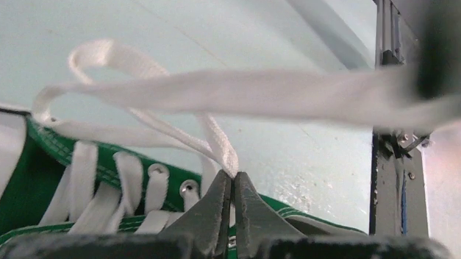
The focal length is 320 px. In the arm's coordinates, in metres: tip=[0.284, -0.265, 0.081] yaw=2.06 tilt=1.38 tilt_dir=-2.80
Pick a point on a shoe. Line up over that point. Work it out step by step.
Shoe: at (7, 169)
Going straight down, the gripper lands at: (162, 208)
Offset right in the image ~ -0.086 m
Offset up in the image ~ -0.005 m (measured in the arm's xy plane; from this camera angle, the point appears above the landing spot)
Image right, in the arm's axes = (cos(yaw), sin(yaw)) = (cos(2.06), sin(2.06)) = (-0.470, 0.883)
Image up, in the arm's axes = (-sin(yaw), cos(yaw)) = (-0.883, -0.470)
Move = offset right * image right + offset up * image up = -0.086 * (-0.470, 0.883) + (-0.005) * (-0.883, -0.470) = (0.045, -0.074) m
New position = tip + move = (0.284, -0.265) + (0.045, -0.074) = (0.329, -0.339) m
Distance to move = sqrt(0.045**2 + (-0.074)**2) = 0.087 m
Already lined up (within 0.02 m)? 0.087 >= 0.02, so no
